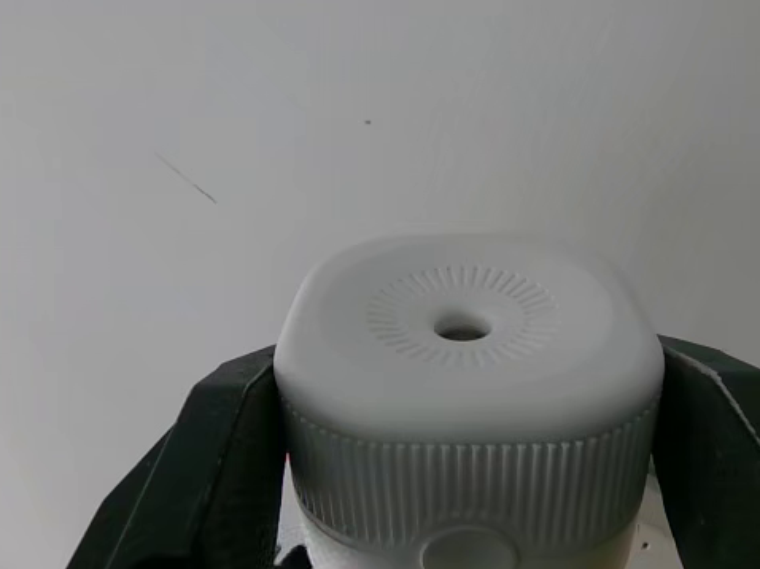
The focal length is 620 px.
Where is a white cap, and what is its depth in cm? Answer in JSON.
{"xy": [469, 379], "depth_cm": 7.8}
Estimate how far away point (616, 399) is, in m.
0.076
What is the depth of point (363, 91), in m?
0.253
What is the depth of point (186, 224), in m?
0.329
